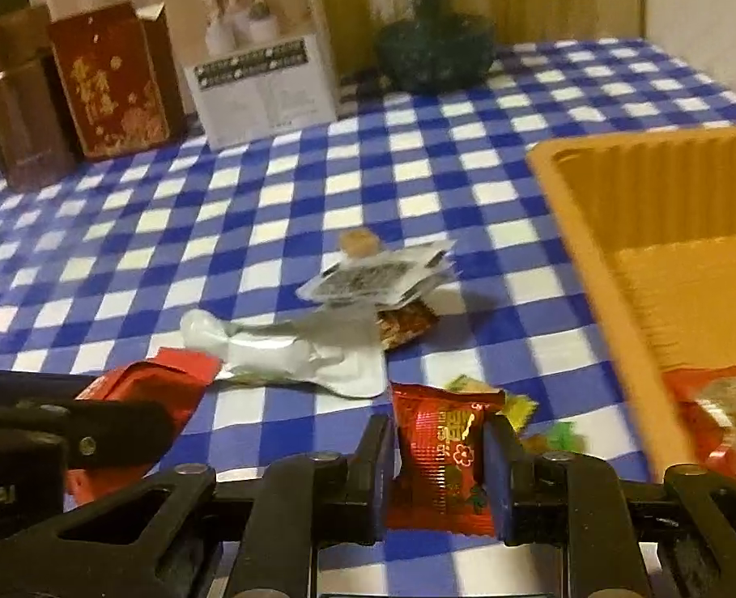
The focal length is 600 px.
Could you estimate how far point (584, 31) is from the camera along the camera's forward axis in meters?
0.675

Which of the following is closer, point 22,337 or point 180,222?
point 22,337

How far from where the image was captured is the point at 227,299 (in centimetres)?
38.7

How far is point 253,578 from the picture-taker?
0.063 m

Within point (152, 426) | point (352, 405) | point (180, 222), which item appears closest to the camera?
point (152, 426)

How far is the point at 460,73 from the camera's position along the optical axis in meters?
0.580

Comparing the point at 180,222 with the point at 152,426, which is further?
the point at 180,222

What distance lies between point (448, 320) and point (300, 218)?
167 millimetres

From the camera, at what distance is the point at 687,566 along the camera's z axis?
6.9cm

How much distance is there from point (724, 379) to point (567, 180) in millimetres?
151

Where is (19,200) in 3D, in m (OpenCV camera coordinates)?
(-0.398, -0.107, 0.599)

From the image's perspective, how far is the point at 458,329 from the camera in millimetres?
322

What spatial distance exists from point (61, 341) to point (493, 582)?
322mm

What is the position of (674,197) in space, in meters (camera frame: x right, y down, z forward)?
(0.183, -0.061, 0.328)

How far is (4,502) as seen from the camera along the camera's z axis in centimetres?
9.4

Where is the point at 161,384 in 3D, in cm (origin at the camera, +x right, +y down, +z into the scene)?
(-6.4, 2.6, 17.9)

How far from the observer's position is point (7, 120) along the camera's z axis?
22.16 inches

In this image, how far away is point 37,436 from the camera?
10.9 centimetres

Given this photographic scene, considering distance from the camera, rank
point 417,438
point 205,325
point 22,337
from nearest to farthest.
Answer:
point 417,438 < point 205,325 < point 22,337

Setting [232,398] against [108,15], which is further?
[108,15]

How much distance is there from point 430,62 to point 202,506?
562 mm

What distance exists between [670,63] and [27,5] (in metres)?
1.051
